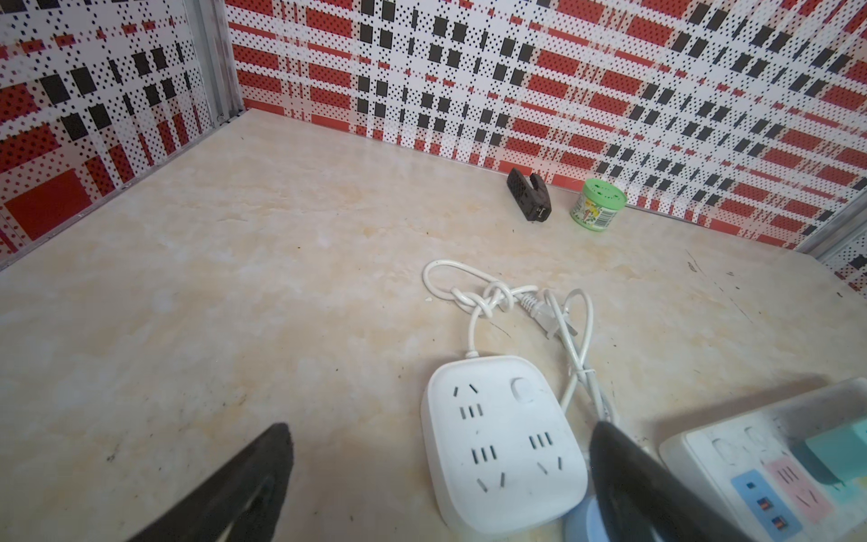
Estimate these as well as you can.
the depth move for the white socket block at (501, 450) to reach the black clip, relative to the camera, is farther
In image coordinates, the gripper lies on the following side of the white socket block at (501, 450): left.
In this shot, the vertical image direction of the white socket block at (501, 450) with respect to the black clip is down.
